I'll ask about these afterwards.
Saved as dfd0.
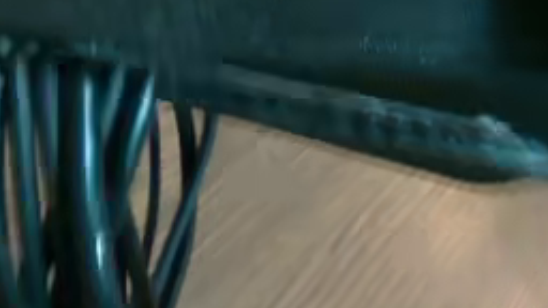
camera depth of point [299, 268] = 18 inches
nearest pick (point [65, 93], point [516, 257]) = Point [65, 93]
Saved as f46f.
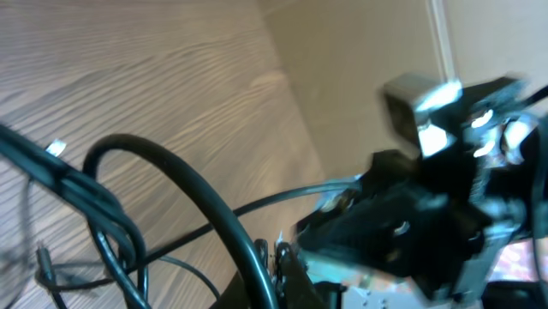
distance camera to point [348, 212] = 7 inches
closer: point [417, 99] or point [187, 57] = Point [417, 99]
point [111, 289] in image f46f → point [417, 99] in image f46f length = 14 inches
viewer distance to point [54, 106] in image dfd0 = 4 inches
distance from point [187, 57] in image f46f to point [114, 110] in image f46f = 8 inches
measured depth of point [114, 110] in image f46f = 15 inches
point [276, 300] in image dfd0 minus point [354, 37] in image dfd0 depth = 14 inches
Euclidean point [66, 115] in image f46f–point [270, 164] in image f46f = 18 inches
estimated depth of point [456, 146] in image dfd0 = 4 inches
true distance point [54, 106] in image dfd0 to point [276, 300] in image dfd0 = 14 inches
